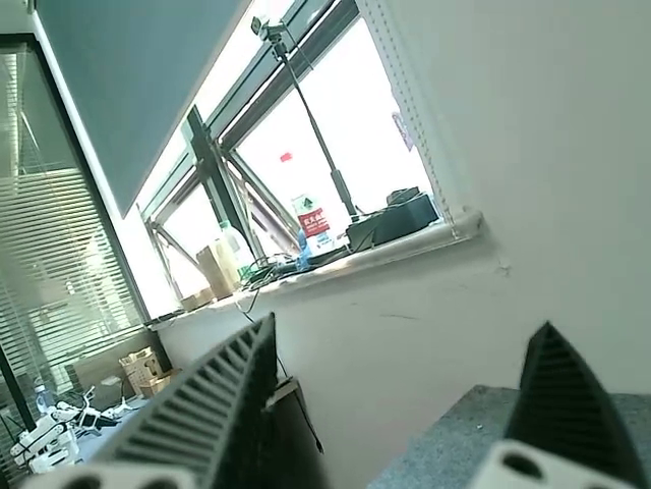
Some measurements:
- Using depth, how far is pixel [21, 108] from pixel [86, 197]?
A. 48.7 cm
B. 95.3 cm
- A.
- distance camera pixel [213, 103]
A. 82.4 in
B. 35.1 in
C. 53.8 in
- C.
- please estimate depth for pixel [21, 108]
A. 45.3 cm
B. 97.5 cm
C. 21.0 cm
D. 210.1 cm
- D.
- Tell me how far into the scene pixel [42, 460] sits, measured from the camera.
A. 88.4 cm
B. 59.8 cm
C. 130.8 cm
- C.
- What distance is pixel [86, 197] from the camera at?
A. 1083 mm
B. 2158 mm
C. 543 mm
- B.
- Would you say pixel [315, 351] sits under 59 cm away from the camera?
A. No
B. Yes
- A.
